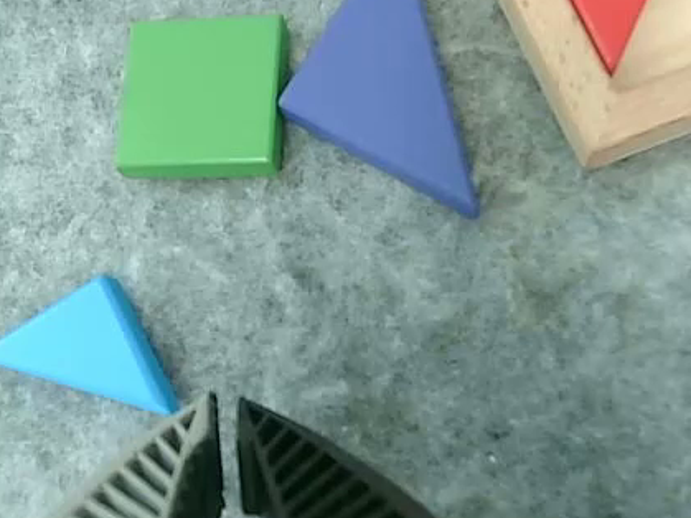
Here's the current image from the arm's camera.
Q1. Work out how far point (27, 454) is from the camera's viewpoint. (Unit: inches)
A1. 6.6in

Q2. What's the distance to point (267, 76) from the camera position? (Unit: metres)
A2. 0.170m

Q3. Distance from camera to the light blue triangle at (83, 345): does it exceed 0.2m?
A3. Nope

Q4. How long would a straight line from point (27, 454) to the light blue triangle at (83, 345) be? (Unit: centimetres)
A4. 3.0cm

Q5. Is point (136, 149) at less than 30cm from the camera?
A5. Yep

